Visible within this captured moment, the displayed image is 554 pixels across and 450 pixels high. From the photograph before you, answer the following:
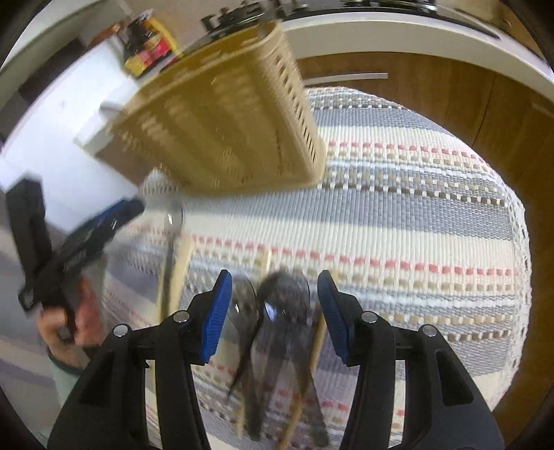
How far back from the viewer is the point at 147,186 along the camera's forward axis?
13.08 inches

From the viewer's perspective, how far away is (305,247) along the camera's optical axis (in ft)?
0.61

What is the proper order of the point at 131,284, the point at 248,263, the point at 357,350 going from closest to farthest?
the point at 357,350
the point at 248,263
the point at 131,284

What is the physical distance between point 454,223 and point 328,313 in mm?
148

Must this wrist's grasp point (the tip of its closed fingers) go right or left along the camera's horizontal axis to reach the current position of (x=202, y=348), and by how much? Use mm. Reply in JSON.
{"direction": "left", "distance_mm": 27}

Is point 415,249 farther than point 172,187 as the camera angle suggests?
No

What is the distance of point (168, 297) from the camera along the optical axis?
0.22 m

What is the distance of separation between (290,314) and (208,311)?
10.1cm

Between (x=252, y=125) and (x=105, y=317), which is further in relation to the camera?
(x=105, y=317)

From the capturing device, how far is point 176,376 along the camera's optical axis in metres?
0.05

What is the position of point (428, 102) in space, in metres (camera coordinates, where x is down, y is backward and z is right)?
(-0.213, -0.252, 0.264)

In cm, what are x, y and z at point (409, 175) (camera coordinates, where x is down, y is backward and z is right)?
(-4.8, -17.2, 12.8)

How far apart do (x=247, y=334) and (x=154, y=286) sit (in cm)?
14.5

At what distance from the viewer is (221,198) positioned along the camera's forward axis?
24.5 centimetres

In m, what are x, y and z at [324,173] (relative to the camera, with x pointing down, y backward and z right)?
(-0.052, -0.207, 0.048)

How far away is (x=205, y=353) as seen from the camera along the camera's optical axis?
6.5 cm

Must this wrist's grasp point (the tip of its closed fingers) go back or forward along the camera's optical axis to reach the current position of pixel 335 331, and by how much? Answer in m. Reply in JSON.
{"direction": "back", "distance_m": 0.049}

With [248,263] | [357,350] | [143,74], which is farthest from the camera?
[143,74]

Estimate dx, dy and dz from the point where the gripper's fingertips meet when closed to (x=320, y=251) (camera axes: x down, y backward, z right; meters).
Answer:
(-0.014, -0.049, 0.036)

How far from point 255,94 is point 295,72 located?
0.05 metres

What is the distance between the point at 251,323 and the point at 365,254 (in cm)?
11.5

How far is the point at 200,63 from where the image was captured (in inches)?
5.79

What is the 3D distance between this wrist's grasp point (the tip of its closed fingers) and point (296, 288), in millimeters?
50

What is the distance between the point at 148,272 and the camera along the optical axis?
248mm

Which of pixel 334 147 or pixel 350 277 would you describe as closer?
pixel 350 277

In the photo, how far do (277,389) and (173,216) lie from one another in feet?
0.80

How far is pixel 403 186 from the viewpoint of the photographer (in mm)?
171
